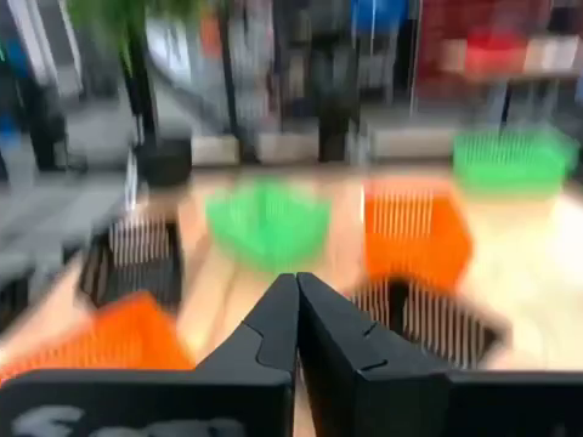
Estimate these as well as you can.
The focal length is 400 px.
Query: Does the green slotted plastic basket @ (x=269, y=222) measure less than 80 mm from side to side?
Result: no
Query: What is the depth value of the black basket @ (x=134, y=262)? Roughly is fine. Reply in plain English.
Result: The black basket @ (x=134, y=262) sits 515 mm from the camera.
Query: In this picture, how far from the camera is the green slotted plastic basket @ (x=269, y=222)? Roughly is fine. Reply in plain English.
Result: The green slotted plastic basket @ (x=269, y=222) sits 581 mm from the camera.
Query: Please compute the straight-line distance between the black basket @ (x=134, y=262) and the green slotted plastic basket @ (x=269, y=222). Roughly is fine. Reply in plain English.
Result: The black basket @ (x=134, y=262) and the green slotted plastic basket @ (x=269, y=222) sit about 197 mm from each other.
